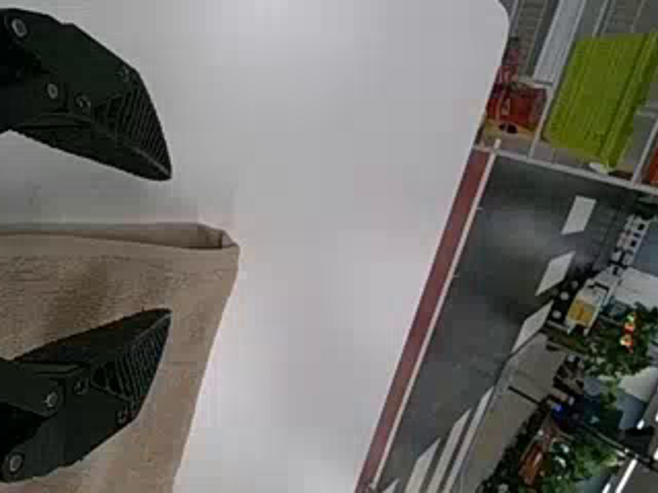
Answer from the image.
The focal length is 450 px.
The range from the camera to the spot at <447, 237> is 291.4cm.
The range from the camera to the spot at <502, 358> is 601.6cm.
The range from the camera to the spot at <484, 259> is 366.6cm.
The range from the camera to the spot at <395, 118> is 41.9cm.
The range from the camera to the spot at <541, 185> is 422.3cm.
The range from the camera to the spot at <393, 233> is 49.9cm.
